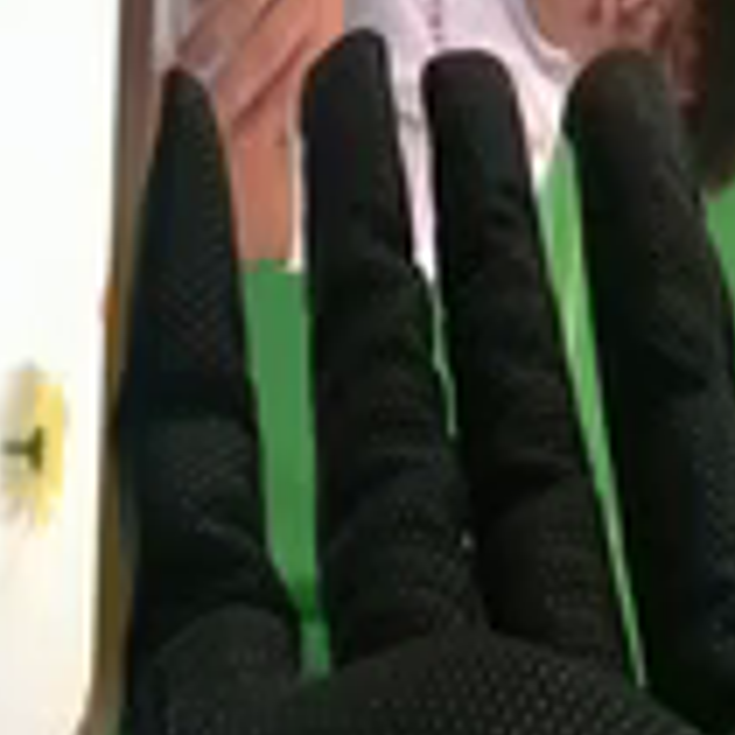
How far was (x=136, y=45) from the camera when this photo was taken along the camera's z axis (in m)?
0.50

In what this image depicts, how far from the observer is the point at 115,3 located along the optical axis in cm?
47.0

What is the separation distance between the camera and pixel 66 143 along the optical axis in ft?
1.39

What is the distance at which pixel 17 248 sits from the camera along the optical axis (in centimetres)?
38.4

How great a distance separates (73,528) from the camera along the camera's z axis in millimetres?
463

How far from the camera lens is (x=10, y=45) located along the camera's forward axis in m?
0.37

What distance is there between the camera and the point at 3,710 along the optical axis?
1.324 feet

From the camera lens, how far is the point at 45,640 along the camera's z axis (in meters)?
0.44

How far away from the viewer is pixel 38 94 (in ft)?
1.29
